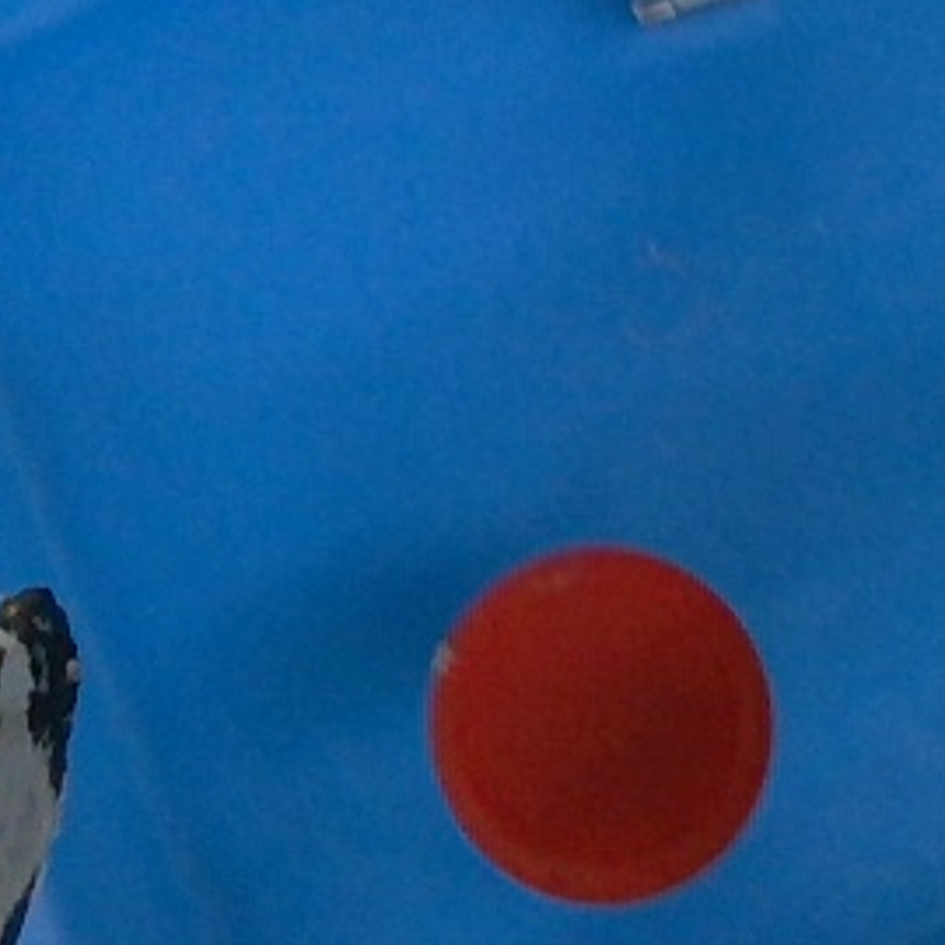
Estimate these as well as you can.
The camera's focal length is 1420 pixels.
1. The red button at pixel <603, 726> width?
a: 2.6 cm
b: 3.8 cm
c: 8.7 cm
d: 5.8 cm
b
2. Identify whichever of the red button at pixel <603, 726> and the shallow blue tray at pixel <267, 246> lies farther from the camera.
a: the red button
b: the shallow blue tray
b
